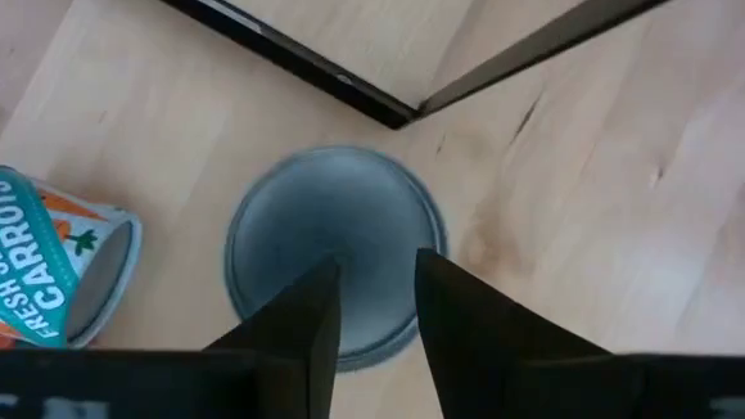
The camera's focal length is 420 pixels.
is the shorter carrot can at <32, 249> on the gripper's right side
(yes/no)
no

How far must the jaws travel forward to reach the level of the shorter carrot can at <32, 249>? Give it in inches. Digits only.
1.5

